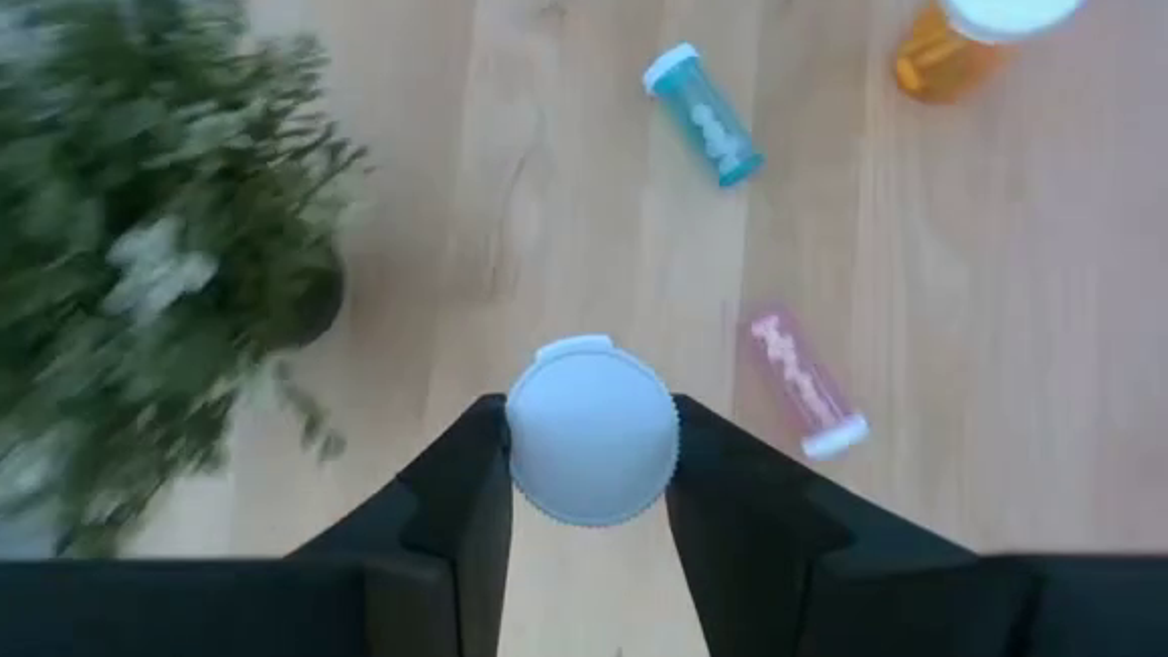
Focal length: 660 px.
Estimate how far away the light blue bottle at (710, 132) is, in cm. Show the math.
Actual size ~ 6.4 cm
Edge pixels: (662, 56), (741, 180)
Apparent size = sqrt((741 - 662)**2 + (180 - 56)**2) = 147 px
Distance = focal length * actual size / apparent size = 660 * 6.4 / 147 = 28.7 cm
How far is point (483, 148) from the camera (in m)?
0.32
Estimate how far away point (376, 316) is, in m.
0.33
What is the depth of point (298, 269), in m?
0.20
